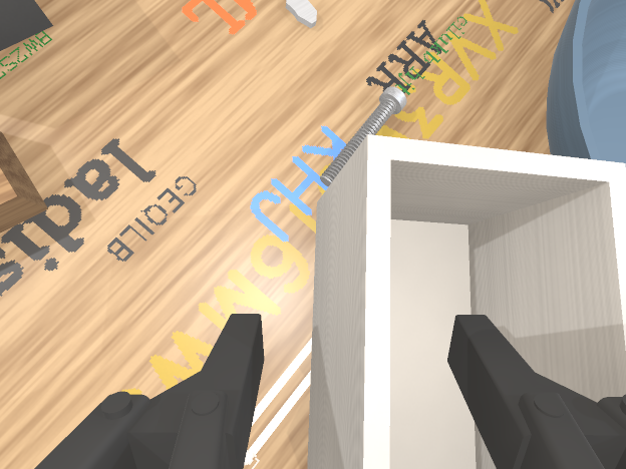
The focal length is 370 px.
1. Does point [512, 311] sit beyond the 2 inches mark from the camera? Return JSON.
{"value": true}
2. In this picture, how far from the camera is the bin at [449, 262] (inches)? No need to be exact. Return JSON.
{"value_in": 5}
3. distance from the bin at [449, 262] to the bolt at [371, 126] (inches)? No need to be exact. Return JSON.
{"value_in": 2}
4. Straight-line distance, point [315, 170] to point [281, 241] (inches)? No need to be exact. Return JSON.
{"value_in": 1}
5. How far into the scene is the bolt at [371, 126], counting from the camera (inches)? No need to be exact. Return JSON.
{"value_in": 5}
